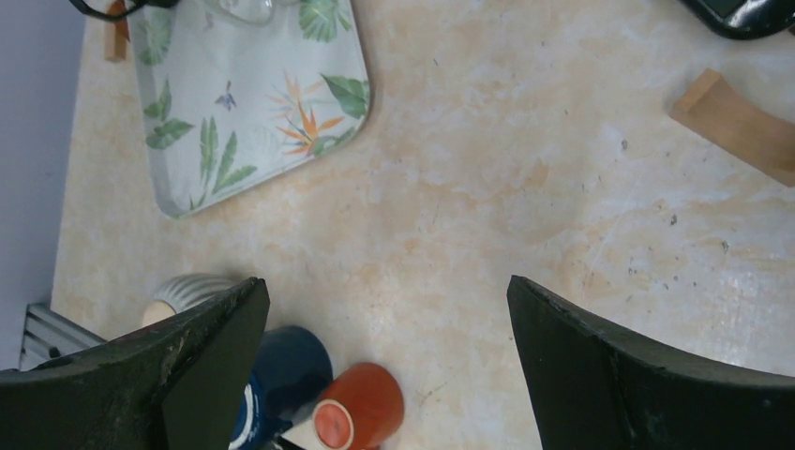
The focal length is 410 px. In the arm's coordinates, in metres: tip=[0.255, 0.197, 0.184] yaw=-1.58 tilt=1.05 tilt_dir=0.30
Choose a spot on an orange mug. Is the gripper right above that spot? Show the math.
Orange mug: at (357, 416)
Going straight down, the gripper lands at: (500, 276)
Error right in the picture ~ -0.095 m
Error up in the picture ~ -0.103 m
Picture right, in the arm's axes = (cos(yaw), sin(yaw)) = (cos(-1.58), sin(-1.58)) = (-0.009, -1.000)
Picture up, in the arm's axes = (-sin(yaw), cos(yaw)) = (1.000, -0.009)
Move = error right * picture right + error up * picture up = -0.095 * (-0.009, -1.000) + (-0.103) * (1.000, -0.009) = (-0.102, 0.096) m
New position = tip + move = (0.255, 0.197) + (-0.102, 0.096) = (0.153, 0.293) m
Length of the move = sqrt((-0.102)**2 + 0.096**2) = 0.140 m
Lined up (within 0.02 m)? 0.140 >= 0.02, so no
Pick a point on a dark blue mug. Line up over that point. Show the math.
Dark blue mug: at (291, 377)
Going straight down, the gripper lands at: (500, 276)
Error right in the picture ~ -0.160 m
Error up in the picture ~ -0.082 m
Picture right, in the arm's axes = (cos(yaw), sin(yaw)) = (cos(-1.58), sin(-1.58)) = (-0.009, -1.000)
Picture up, in the arm's axes = (-sin(yaw), cos(yaw)) = (1.000, -0.009)
Move = error right * picture right + error up * picture up = -0.160 * (-0.009, -1.000) + (-0.082) * (1.000, -0.009) = (-0.081, 0.161) m
New position = tip + move = (0.255, 0.197) + (-0.081, 0.161) = (0.174, 0.358) m
Length of the move = sqrt((-0.081)**2 + 0.161**2) = 0.180 m
Already lined up (within 0.02 m)? 0.180 >= 0.02, so no
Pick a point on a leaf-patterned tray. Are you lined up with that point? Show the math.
Leaf-patterned tray: at (255, 93)
Going straight down, the gripper lands at: (500, 276)
Error right in the picture ~ -0.243 m
Error up in the picture ~ 0.185 m
Picture right, in the arm's axes = (cos(yaw), sin(yaw)) = (cos(-1.58), sin(-1.58)) = (-0.009, -1.000)
Picture up, in the arm's axes = (-sin(yaw), cos(yaw)) = (1.000, -0.009)
Move = error right * picture right + error up * picture up = -0.243 * (-0.009, -1.000) + 0.185 * (1.000, -0.009) = (0.187, 0.241) m
New position = tip + move = (0.255, 0.197) + (0.187, 0.241) = (0.442, 0.438) m
Length of the move = sqrt(0.187**2 + 0.241**2) = 0.305 m
Lined up (within 0.02 m)? 0.305 >= 0.02, so no
